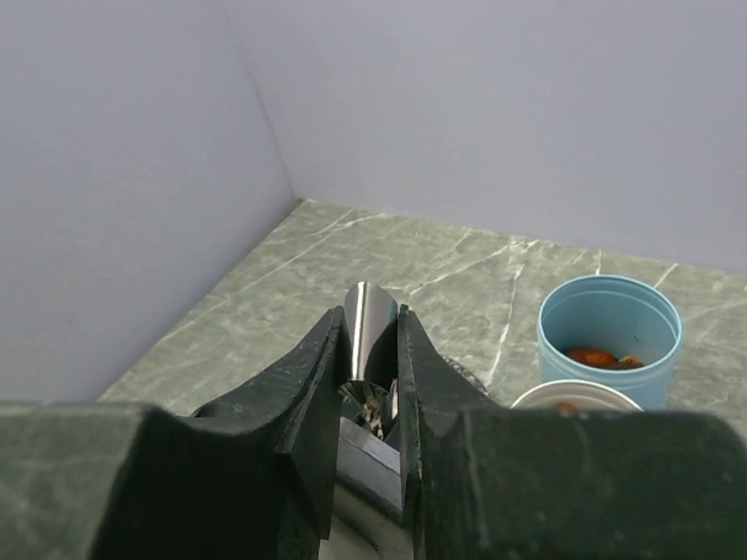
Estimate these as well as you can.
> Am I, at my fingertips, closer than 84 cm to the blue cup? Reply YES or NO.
YES
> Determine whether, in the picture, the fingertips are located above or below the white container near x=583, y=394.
In the picture, the fingertips are above the white container near x=583, y=394.
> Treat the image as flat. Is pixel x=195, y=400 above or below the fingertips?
Pixel x=195, y=400 appears below the fingertips in the image.
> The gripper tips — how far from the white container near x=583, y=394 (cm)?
I'd put it at 27.1 cm.
